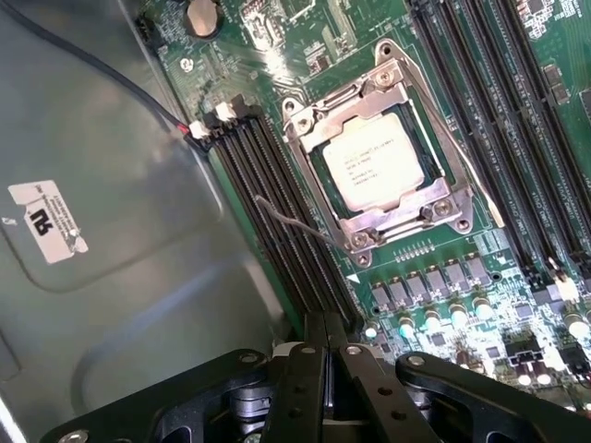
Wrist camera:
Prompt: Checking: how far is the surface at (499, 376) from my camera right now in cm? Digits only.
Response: 19.8

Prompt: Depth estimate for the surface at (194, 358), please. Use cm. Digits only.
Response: 16.8

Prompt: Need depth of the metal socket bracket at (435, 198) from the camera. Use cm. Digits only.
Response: 17.9

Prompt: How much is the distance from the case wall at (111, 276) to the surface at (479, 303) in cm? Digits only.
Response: 17.6

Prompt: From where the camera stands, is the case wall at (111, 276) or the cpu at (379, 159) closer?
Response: case wall

